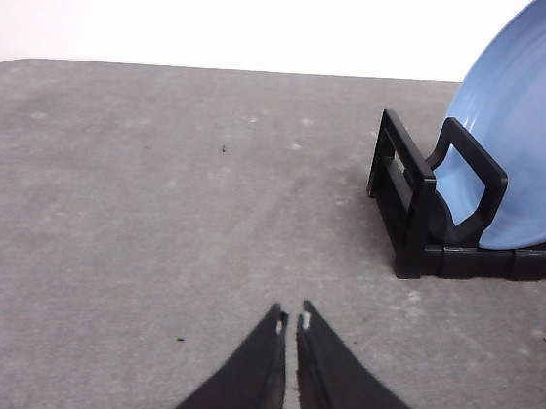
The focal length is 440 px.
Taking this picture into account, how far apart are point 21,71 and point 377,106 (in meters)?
0.50

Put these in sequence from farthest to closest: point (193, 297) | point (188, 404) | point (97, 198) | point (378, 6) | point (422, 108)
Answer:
point (378, 6), point (422, 108), point (97, 198), point (193, 297), point (188, 404)

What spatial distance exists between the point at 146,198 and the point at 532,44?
33.8 centimetres

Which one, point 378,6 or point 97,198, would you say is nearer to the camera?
point 97,198

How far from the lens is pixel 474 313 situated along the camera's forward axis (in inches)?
11.05

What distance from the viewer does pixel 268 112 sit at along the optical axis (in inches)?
22.05

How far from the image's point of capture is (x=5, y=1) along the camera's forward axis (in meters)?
0.66

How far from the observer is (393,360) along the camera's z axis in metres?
0.25

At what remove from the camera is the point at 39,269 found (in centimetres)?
29.9

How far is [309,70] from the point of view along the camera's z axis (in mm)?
705

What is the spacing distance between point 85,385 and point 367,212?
0.804 ft

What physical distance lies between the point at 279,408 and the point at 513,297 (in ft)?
0.83

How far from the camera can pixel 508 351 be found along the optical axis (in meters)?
0.26

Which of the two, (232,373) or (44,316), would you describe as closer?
(232,373)

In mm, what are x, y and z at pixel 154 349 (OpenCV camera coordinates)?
(-65, 80, 248)

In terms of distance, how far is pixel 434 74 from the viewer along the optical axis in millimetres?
706

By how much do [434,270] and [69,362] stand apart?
23.4 centimetres

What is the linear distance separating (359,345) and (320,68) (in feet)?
1.76

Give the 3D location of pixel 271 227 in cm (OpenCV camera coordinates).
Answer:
(-0.2, 1.9, 35.0)

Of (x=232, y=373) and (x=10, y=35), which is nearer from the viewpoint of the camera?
(x=232, y=373)

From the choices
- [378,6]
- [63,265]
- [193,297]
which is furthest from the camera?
[378,6]

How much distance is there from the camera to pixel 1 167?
0.41 meters

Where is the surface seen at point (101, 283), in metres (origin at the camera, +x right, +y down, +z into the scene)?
(-0.110, 0.051, 0.290)
